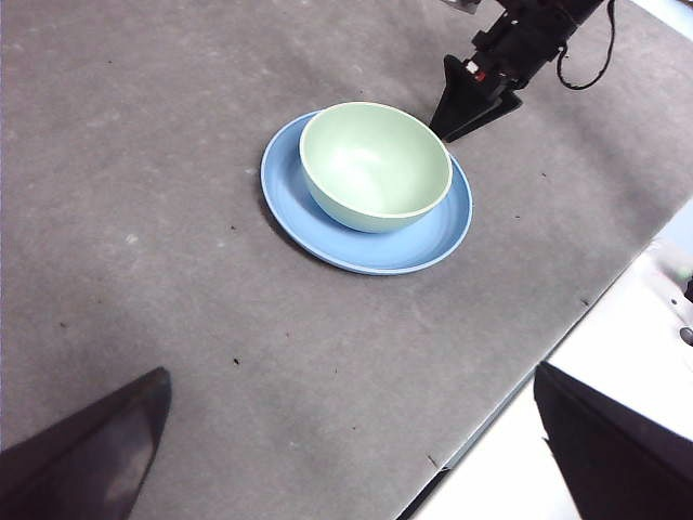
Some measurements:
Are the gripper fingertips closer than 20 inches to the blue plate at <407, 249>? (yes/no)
Yes
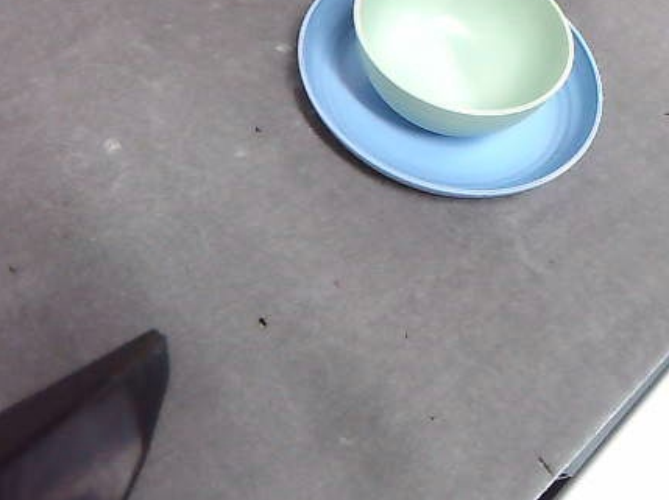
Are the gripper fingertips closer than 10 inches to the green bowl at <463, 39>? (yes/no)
No
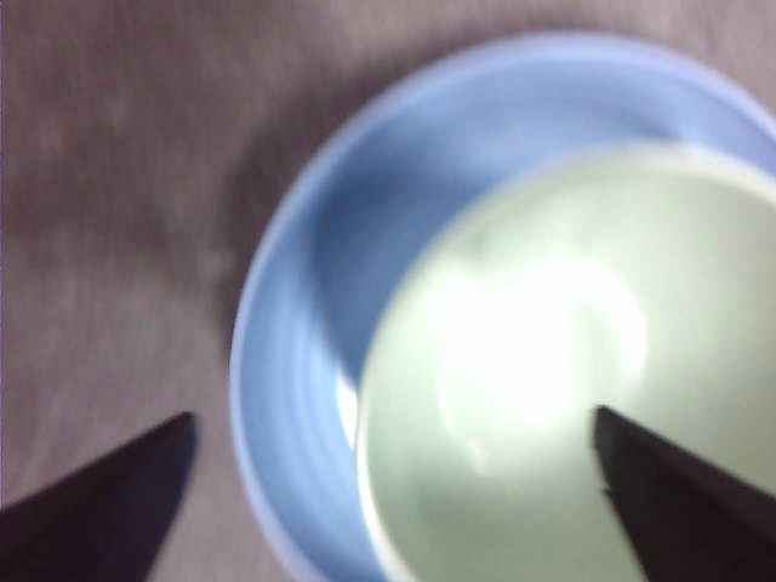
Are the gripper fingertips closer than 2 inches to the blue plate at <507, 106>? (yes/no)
No
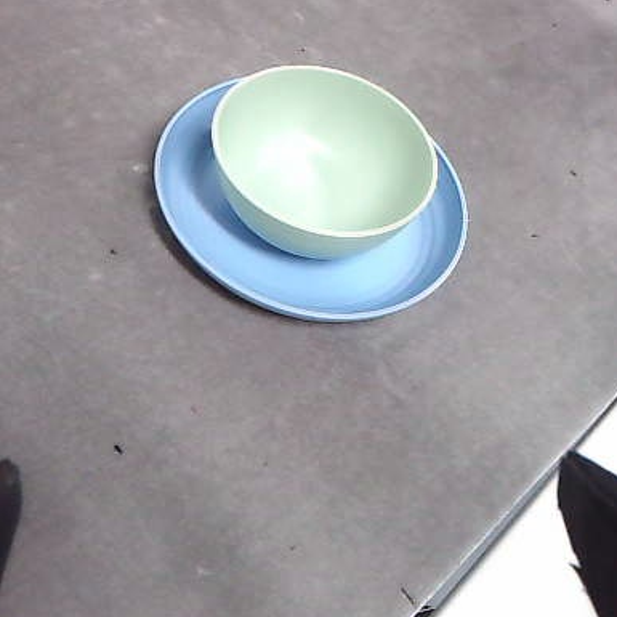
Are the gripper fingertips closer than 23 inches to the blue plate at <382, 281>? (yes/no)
Yes
